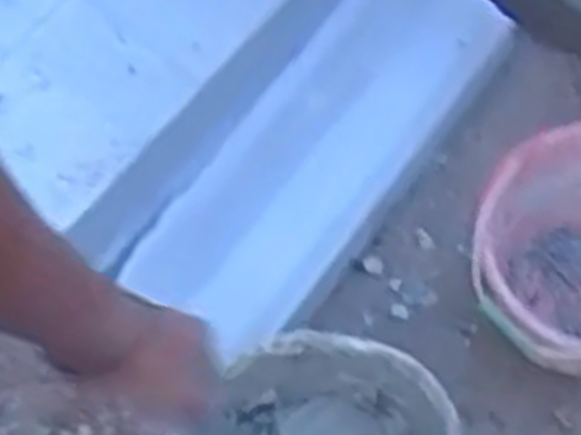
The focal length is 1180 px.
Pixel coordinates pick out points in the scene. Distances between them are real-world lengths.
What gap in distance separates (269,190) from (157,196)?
0.424ft

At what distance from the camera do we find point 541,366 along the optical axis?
1.352m

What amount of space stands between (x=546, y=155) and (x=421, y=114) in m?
0.253

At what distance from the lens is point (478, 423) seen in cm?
134.8

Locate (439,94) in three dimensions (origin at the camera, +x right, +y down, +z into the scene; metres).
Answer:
(0.186, -0.153, 1.460)

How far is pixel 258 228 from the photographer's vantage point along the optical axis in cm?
140.9

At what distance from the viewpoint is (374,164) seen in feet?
4.654

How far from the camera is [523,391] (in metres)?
1.345

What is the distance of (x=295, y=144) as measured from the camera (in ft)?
4.620

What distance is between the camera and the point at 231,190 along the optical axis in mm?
1400

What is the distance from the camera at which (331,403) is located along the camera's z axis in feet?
4.201

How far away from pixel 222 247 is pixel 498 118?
401 mm

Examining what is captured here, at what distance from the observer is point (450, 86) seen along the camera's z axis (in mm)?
1463

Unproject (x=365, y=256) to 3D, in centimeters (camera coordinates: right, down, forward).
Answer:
(9.0, 4.7, 141.1)

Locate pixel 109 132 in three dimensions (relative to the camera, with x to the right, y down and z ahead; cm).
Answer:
(-19.3, -9.2, 131.8)
